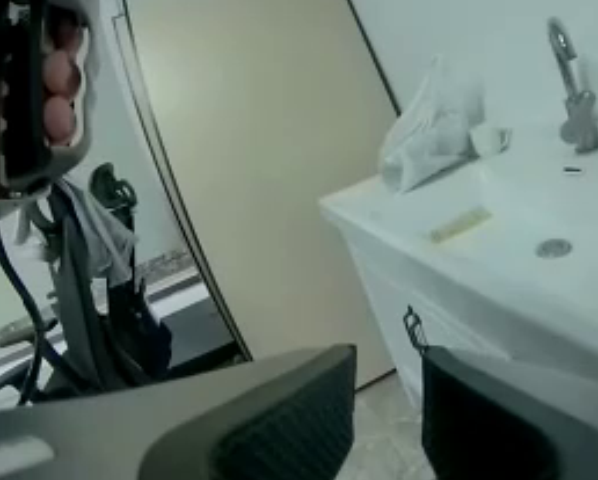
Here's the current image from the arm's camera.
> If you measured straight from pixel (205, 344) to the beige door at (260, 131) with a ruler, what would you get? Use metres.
The distance is about 1.223 metres.
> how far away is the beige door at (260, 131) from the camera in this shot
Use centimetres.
Close to 125.3 centimetres.
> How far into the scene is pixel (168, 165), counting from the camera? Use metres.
It's 1.256 metres away.
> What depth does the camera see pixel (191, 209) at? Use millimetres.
Maybe 1271 millimetres.
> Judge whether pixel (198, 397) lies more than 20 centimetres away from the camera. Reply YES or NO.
NO
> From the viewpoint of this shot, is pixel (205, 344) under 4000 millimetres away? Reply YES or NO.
YES
